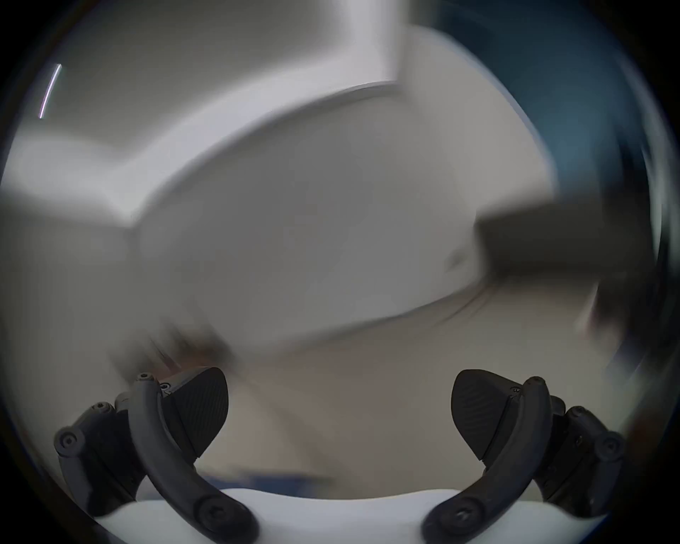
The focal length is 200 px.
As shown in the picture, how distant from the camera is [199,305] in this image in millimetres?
569
